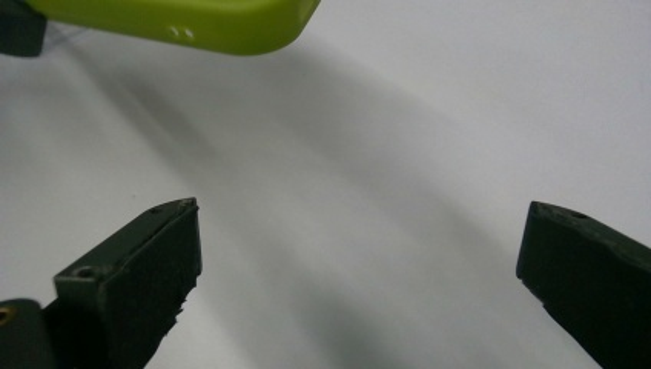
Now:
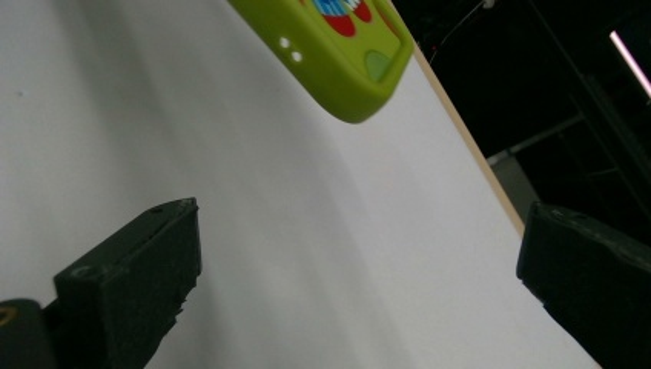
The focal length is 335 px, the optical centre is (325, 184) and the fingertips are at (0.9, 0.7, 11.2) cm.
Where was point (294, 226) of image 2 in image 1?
[369, 181]
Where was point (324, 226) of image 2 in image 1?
[403, 166]
